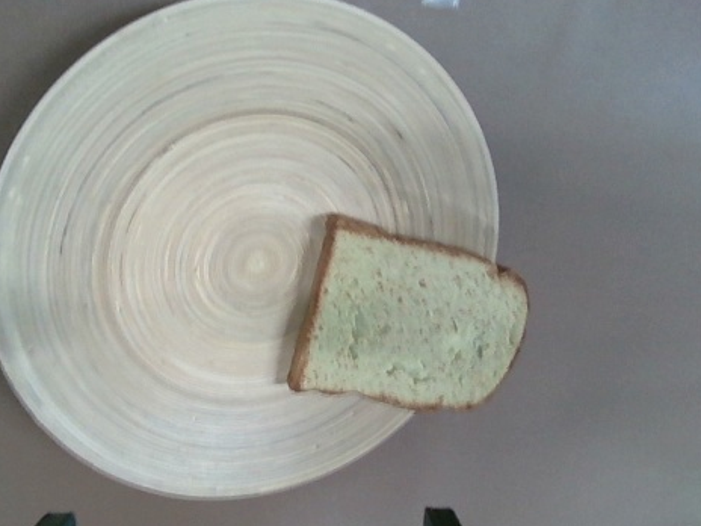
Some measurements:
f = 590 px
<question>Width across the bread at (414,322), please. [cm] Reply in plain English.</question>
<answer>Around 14.3 centimetres across.</answer>
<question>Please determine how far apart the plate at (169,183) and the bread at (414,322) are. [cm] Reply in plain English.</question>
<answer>roughly 17.3 centimetres</answer>
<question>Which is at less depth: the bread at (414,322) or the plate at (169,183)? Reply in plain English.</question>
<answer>The plate is in front.</answer>
